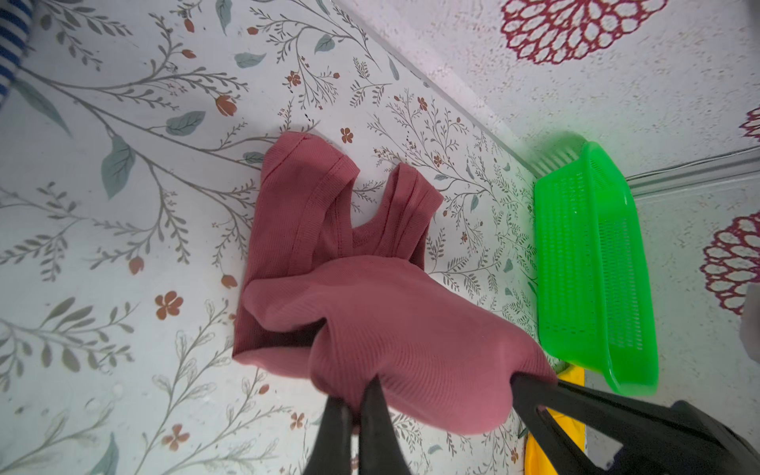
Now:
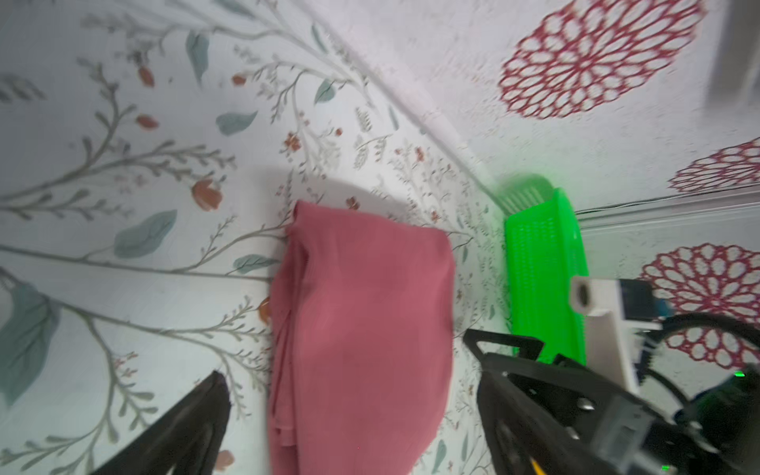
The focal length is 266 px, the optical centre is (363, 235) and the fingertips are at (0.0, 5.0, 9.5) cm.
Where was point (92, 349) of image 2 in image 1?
[151, 182]
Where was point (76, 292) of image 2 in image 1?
[144, 147]
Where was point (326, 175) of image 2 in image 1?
[323, 107]
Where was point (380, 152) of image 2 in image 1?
[378, 97]
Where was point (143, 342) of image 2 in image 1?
[181, 188]
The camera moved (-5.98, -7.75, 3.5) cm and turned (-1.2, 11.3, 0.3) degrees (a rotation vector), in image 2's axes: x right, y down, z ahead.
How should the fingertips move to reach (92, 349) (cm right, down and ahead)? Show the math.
Match in image 1: (151, 182)
Lens distortion: small
Corrected for the turn = (151, 182) rotated by (1.2, -11.3, -0.3) degrees = (46, 166)
Shift in y = 166 - 349 = -183 px
Pixels from centre = 166 - 235 = -69 px
Depth = (focal length · move down - pixels from centre · move ahead) / shift = (266 · (-7.75) - (-69) · 3.5) / (-183) = (-2061.5 - (-241.5)) / (-183) = -1820 / (-183) = 9.9 cm
Right of the camera ≈ -10.1 cm
Down from the camera ≈ 4.0 cm
From the fingertips = (right, down, depth) - fingertips = (-10.1, 4.0, 9.9) - (0.0, 5.0, 9.5) = (-10.1, -1.0, 0.4) cm
Between the fingers? no
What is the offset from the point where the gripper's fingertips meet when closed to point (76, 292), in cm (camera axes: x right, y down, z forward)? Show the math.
Match in image 1: (144, 147)
Lens distortion: small
Corrected for the turn = (144, 147) rotated by (1.2, -11.3, -0.3) degrees = (34, 122)
Shift in y = 122 - 292 = -170 px
Pixels from centre = 122 - 235 = -113 px
Depth = (focal length · move down - pixels from centre · move ahead) / shift = (266 · (-7.75) - (-113) · 3.5) / (-170) = (-2061.5 - (-395.5)) / (-170) = -1666 / (-170) = 9.8 cm
Right of the camera = (x - centre x) · depth / focal length = (76 - 363) · 9.8 / 266 = -10.6 cm
Down from the camera = (y - centre y) · depth / focal length = (292 - 235) · 9.8 / 266 = 2.1 cm
From the fingertips = (right, down, depth) - fingertips = (-10.6, 2.1, 9.8) - (0.0, 5.0, 9.5) = (-10.6, -2.9, 0.3) cm
Between the fingers? no
